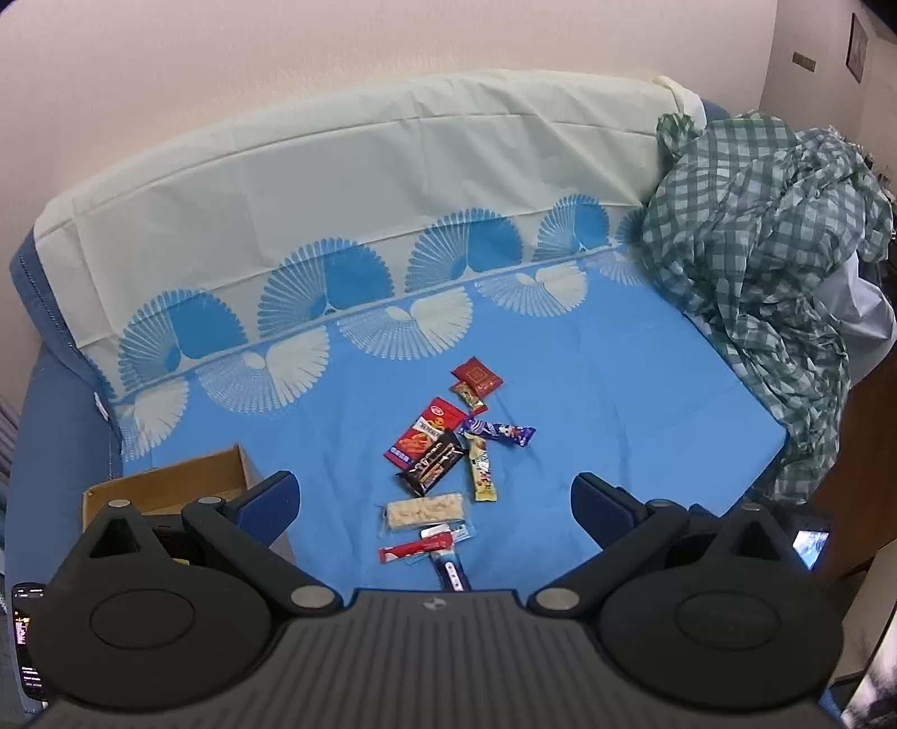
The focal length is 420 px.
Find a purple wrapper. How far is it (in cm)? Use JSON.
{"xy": [496, 432], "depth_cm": 65.2}
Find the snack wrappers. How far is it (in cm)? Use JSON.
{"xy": [443, 466], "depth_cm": 62.5}
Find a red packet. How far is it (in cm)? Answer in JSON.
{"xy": [475, 377], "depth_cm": 73.8}
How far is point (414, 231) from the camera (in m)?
0.77
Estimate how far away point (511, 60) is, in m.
0.71
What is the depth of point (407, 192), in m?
0.72
